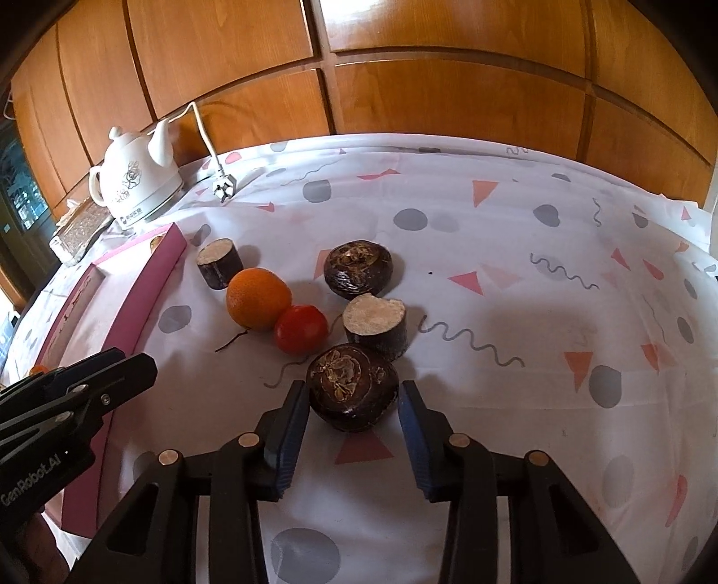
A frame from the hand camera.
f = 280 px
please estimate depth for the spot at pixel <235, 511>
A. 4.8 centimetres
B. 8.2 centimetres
A.
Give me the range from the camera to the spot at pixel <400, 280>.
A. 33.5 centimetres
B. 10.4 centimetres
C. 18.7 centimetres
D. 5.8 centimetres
C.
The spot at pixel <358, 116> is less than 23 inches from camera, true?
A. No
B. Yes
B.
